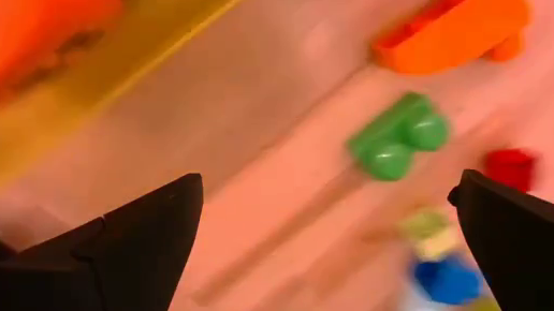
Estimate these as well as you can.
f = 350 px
Sideways distance, fingertips to the orange die at [15, 9]? Roughly is fine. Write numbers in words.
Four inches left.
State whether the yellow tray at [175, 16] appears left or right of the gripper.
Left.
For the gripper to line up with the orange die at [15, 9], what vertical move in the gripper's own frame is needed? Roughly is fine. Write numbers in words.
Two inches up.
